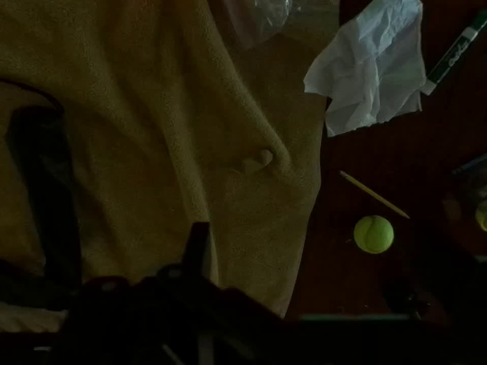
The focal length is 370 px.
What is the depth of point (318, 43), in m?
0.469
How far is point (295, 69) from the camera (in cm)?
49.5
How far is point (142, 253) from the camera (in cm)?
64.3
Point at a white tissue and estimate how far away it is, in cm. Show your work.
Position in the image: (370, 75)
Edges: (307, 71), (424, 64)
Span in the image = sqrt((424 - 307)**2 + (71 - 64)**2) = 117 px
True span ~ 15.9 cm
Depth = focal length * true span / span in the image = 370 * 15.9 / 117 = 50.3 cm
